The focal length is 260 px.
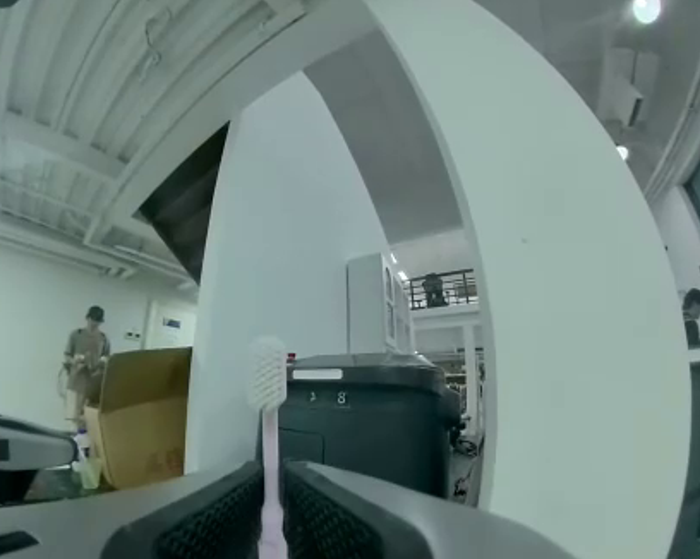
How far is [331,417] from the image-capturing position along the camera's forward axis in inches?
22.69

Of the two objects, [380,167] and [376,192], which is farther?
[376,192]

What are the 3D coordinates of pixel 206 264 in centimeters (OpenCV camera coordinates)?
(-53.9, -7.2, 89.3)

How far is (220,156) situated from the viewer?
161.8 cm

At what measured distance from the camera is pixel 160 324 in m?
2.95

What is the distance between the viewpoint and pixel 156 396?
711mm

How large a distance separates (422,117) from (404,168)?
3.292ft

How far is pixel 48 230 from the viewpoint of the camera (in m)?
1.67

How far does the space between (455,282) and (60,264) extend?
724.0cm

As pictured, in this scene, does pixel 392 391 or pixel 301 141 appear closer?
pixel 392 391

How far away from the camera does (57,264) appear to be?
1833 millimetres

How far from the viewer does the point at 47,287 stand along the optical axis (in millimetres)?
1673

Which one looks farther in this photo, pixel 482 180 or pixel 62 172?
pixel 62 172

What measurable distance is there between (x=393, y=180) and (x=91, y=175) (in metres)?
4.47

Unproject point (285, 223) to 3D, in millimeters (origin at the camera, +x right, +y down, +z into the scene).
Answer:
(-334, -307, 1368)

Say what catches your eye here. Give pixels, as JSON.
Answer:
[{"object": "pale pink toothbrush", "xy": [270, 451]}]

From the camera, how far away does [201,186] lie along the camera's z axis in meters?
1.76

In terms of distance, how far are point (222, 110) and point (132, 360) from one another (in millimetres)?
1380
